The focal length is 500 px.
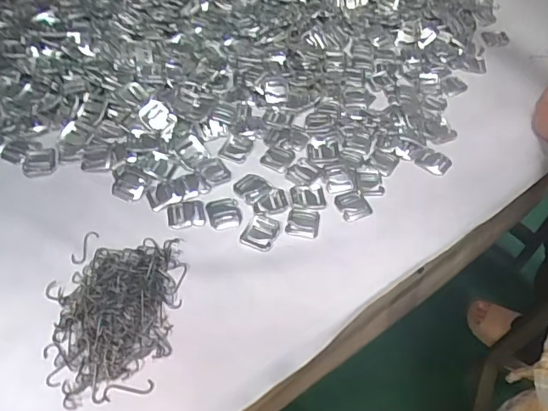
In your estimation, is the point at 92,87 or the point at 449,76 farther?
the point at 449,76

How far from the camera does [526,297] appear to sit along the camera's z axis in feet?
4.021

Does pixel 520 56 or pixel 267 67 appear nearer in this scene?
pixel 267 67

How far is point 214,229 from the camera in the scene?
486 mm

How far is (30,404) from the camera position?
378 millimetres

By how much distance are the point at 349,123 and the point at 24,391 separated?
0.405 meters

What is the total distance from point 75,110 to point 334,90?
29.3 centimetres

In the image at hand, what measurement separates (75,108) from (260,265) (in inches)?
10.89

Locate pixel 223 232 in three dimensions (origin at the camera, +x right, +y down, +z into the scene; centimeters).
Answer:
(-4.8, 2.6, 48.4)

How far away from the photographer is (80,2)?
0.649 metres

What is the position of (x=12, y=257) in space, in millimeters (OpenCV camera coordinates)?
(-234, 47, 463)

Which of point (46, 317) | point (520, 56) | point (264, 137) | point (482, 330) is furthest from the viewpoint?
point (482, 330)

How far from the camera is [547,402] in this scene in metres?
0.263

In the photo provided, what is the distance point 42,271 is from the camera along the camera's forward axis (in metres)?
0.452

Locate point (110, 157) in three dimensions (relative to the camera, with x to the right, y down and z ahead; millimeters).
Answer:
(-168, -49, 532)

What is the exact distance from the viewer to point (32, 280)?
0.447m

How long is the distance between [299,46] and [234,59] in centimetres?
8.4

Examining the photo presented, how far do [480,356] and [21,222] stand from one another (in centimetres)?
111.0

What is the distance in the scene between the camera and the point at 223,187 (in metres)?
0.513

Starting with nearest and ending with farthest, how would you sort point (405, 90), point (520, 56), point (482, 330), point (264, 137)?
point (264, 137) < point (405, 90) < point (520, 56) < point (482, 330)

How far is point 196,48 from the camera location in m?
0.648

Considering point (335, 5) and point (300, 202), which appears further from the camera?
point (335, 5)

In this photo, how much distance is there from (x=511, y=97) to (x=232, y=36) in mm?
368
